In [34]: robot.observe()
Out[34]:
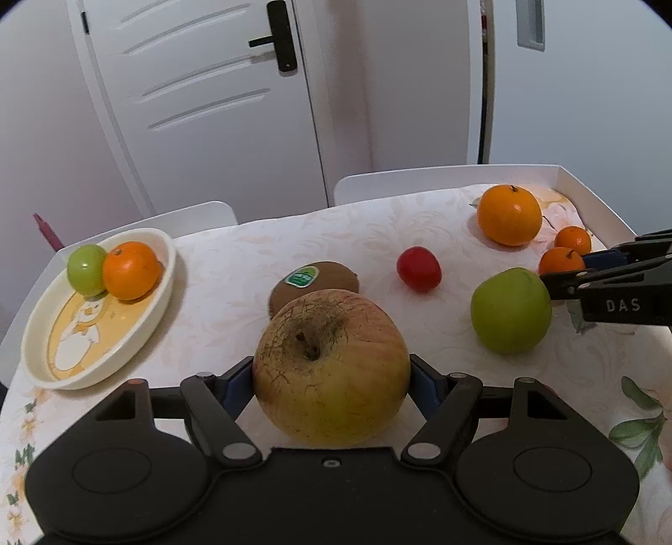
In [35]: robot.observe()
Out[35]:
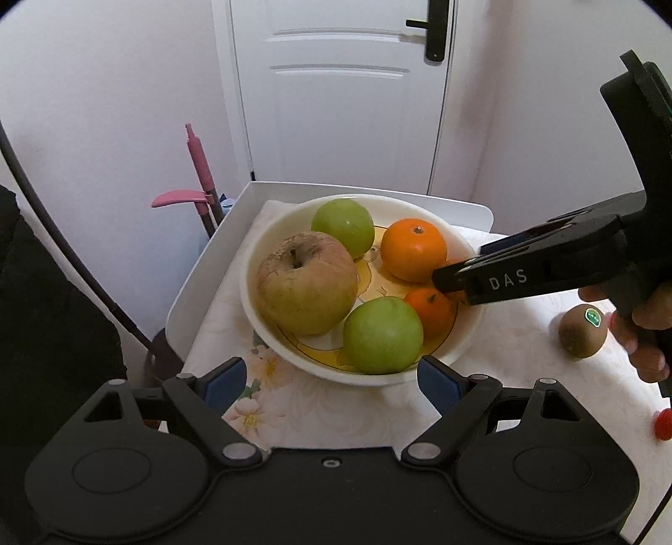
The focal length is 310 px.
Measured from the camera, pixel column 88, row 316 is 42.9 centimetres away.
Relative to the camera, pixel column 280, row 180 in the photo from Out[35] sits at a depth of 129.3 centimetres.
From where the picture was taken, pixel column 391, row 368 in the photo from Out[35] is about 18.7 centimetres away.
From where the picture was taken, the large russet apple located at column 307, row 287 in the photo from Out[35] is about 19.2 centimetres away.
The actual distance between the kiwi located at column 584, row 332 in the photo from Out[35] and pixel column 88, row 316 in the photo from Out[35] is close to 68.2 centimetres.
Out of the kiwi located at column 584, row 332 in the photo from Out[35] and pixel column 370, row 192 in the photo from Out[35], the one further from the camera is pixel column 370, row 192 in the photo from Out[35].
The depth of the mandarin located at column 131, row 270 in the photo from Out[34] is 23.0 centimetres.
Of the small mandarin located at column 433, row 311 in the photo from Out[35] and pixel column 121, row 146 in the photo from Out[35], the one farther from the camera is pixel column 121, row 146 in the photo from Out[35].
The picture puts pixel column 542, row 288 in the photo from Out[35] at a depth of 11.1 centimetres.
